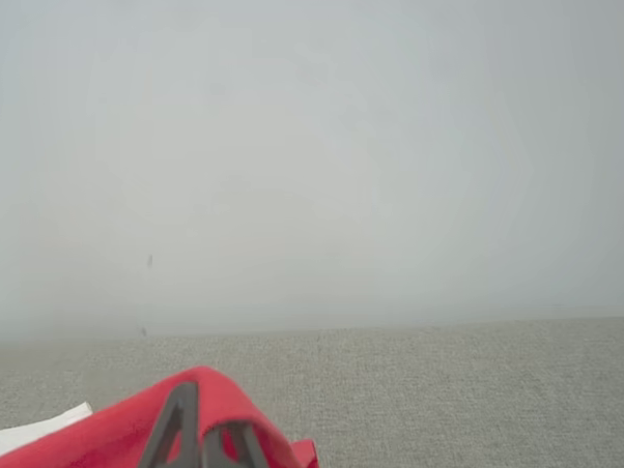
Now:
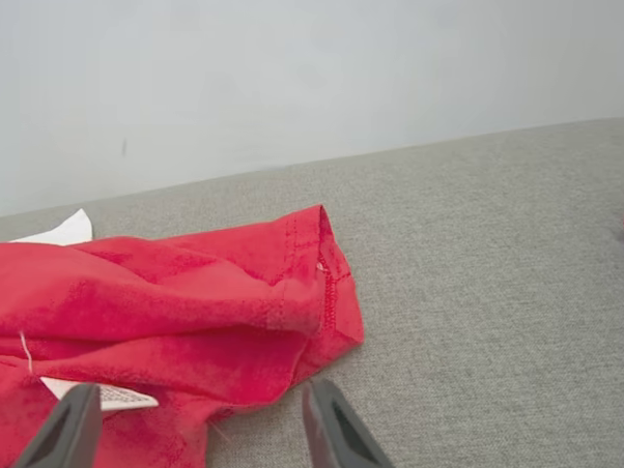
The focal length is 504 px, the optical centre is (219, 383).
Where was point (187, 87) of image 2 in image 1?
[222, 214]
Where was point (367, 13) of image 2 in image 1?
[432, 157]
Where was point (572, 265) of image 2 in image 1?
out of view
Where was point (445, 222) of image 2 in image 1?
out of view
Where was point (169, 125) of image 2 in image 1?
[199, 248]
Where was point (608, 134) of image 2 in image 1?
out of view
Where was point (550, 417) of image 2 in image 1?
out of view
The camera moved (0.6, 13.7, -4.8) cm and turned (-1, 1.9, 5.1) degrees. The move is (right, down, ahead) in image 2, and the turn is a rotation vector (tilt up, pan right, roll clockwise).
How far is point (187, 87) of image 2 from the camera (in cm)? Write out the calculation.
Match in image 1: (222, 214)
Lens distortion: small
With the camera's turn undone = (222, 214) rotated by (1, -1.9, -5.1) degrees = (190, 205)
Parallax in y = 205 - 87 = 118 px
Pixels from centre = 205 - 383 = -178 px
Depth = (focal length * move down - pixels from centre * move ahead) / parallax = (504 * 13.7 - (-178) * (-4.8)) / 118 = (6904.8 - 854.4) / 118 = 6050.4 / 118 = 51.3 cm
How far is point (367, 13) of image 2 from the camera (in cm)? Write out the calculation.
Match in image 1: (432, 157)
Lens distortion: too large to triangulate
Depth ≈ 46.3 cm
